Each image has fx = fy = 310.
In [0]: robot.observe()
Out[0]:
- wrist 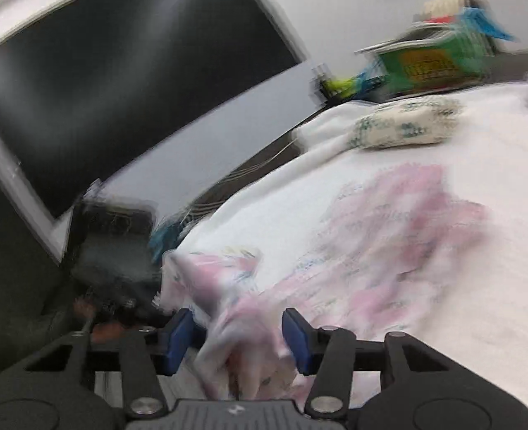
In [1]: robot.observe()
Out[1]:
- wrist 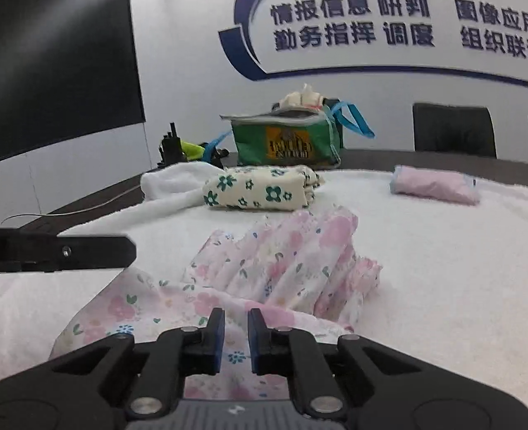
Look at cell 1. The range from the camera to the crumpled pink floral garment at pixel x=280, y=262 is two hundred thirty-one millimetres.
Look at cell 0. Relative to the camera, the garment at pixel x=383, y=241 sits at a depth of two hundred thirty-seven millimetres.
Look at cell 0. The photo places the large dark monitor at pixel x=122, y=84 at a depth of one thousand seven hundred ninety-four millimetres.
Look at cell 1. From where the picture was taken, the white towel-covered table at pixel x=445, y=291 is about two hundred forty-three millimetres away.
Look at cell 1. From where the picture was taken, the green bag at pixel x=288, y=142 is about seven hundred sixty-seven millimetres away.
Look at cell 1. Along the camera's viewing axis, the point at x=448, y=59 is one thousand nine hundred ninety-four millimetres out.
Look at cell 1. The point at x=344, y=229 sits two hundred eighteen millimetres from the camera.
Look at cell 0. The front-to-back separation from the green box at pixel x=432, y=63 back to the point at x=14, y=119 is eight hundred fifty-two millimetres.
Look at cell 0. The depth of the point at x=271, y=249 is three hundred ninety-seven millimetres.
